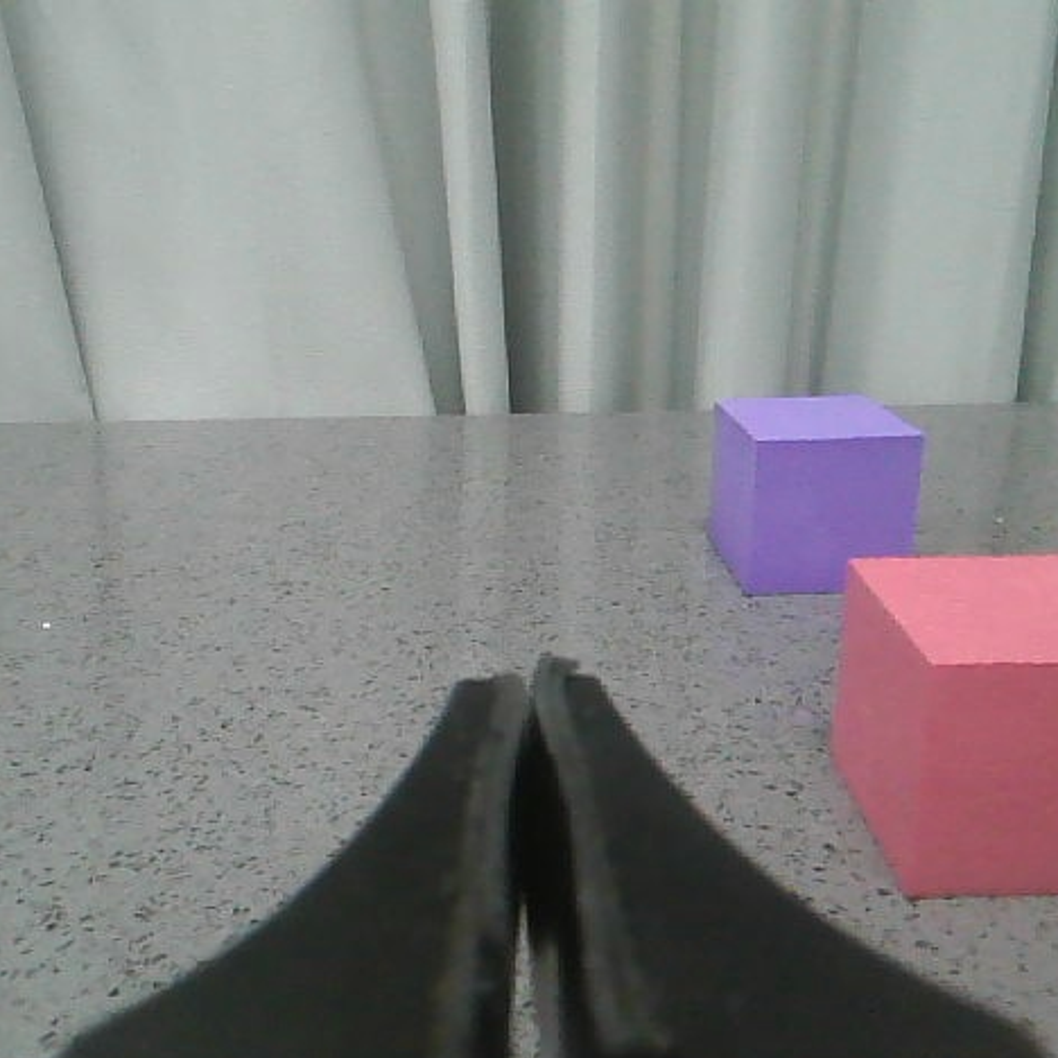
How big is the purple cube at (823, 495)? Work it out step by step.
Actual size ≈ 7.8 cm
Endpoints: (713, 495), (916, 495)
Apparent size = 916 - 713 = 203 px
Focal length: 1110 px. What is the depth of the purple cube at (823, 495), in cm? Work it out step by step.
Depth = focal length · actual size / apparent size = 1110 · 7.8 / 203 = 42.7 cm
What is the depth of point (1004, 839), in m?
0.246
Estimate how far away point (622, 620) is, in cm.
38.8
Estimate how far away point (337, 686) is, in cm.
34.7
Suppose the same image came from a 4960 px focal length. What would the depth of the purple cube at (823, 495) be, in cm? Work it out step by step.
Depth = focal length · actual size / apparent size = 4960 · 7.8 / 203 = 190.6 cm
